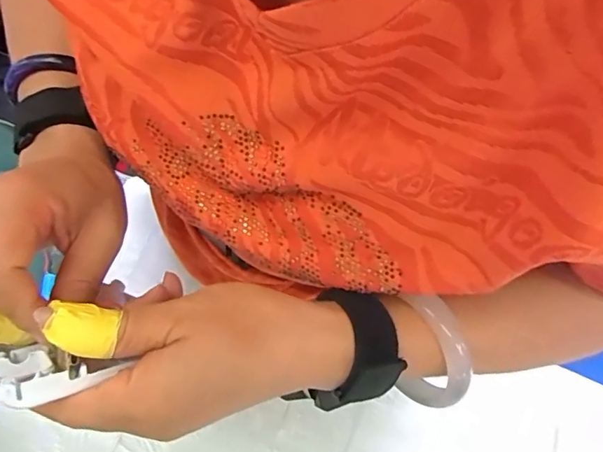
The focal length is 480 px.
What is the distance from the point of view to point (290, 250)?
0.782 ft

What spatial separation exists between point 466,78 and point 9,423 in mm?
481

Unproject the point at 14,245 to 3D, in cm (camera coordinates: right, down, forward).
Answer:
(-11.6, 0.8, 19.3)

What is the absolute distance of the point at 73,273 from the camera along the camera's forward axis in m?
0.228

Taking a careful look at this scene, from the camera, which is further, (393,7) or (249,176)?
(249,176)

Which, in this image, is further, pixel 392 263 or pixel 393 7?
pixel 392 263

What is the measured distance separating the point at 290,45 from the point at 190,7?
0.048 m

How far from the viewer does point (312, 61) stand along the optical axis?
6.86 inches

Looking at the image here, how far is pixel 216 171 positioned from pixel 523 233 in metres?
0.135

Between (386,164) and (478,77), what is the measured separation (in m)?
0.046

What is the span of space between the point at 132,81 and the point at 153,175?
0.056 metres

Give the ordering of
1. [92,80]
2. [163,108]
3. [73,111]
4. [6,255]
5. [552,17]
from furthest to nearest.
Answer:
1. [73,111]
2. [92,80]
3. [163,108]
4. [6,255]
5. [552,17]

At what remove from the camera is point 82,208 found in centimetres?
23.2

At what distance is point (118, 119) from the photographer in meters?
0.244

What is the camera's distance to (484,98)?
0.162m

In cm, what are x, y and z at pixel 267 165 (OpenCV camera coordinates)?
(-1.6, -2.8, 21.7)

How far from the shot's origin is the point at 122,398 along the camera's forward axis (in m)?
0.191

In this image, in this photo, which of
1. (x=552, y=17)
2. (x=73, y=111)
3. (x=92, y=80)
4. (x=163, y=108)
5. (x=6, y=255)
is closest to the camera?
(x=552, y=17)

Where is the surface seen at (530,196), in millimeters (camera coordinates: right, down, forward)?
(80, -11, 169)

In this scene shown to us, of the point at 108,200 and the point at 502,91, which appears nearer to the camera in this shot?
the point at 502,91

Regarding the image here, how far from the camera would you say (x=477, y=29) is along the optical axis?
0.149 m

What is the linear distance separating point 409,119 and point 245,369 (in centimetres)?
12.1

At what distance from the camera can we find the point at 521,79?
0.503ft
